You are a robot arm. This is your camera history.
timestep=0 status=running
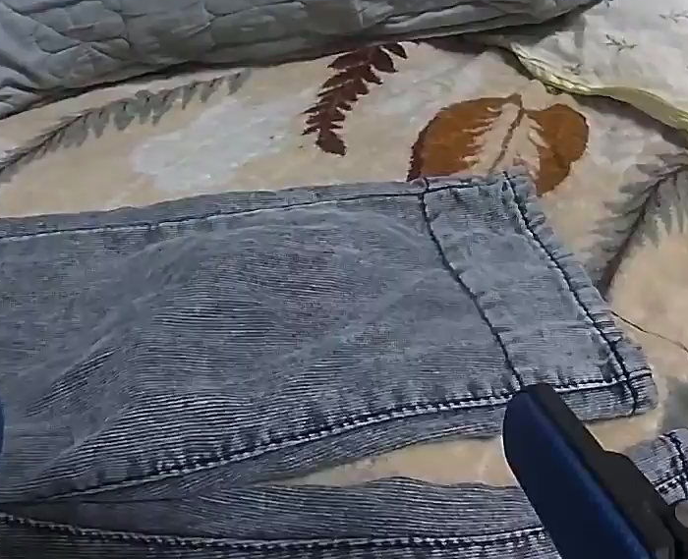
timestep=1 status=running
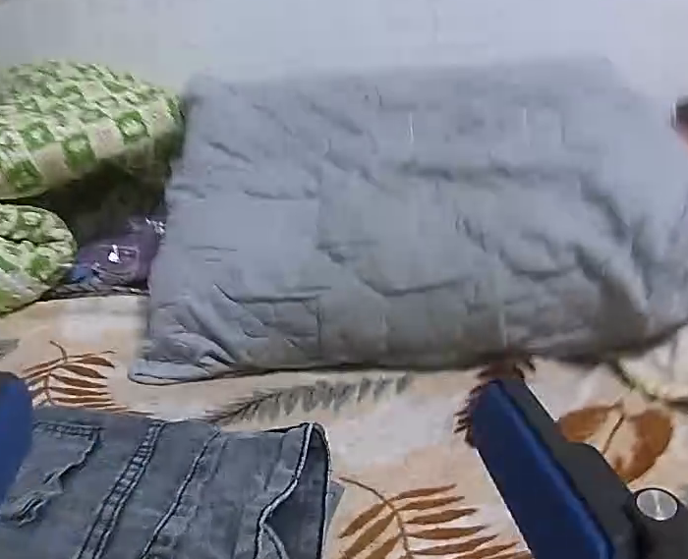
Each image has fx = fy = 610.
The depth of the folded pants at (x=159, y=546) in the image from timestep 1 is 302 millimeters.
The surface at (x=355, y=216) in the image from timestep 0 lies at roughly 312 millimeters from the camera.
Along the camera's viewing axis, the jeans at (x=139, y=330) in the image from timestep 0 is 237 millimeters out.
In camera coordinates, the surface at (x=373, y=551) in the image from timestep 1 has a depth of 365 millimeters.
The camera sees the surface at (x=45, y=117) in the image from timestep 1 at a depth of 683 millimeters.
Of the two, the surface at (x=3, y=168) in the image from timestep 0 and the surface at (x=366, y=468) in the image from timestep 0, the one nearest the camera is the surface at (x=366, y=468) in the image from timestep 0.
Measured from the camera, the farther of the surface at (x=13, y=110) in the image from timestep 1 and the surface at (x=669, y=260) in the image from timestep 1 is the surface at (x=13, y=110) in the image from timestep 1.
